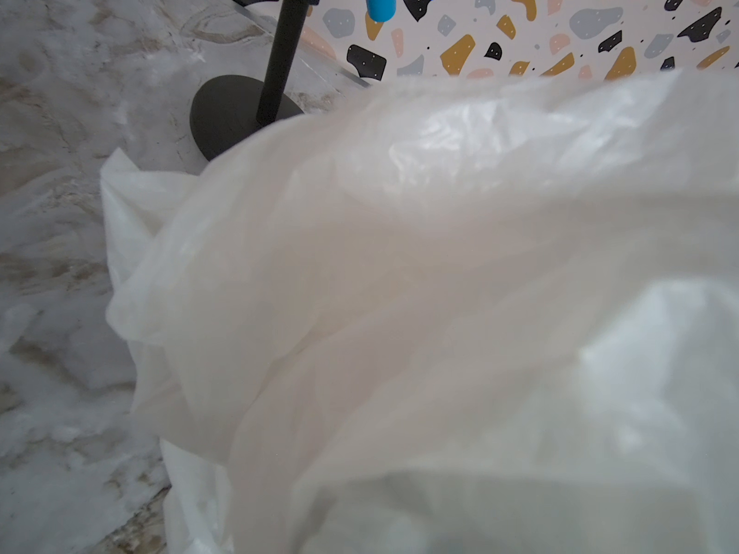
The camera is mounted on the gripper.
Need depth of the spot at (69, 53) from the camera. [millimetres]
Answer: 255
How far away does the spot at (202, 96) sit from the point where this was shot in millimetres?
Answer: 283
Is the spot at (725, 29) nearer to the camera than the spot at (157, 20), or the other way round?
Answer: spot at (157, 20)
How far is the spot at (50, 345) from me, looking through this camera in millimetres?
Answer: 187
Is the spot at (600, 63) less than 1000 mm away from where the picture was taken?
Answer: Yes.
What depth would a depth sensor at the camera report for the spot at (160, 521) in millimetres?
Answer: 179
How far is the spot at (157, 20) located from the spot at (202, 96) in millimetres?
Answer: 93
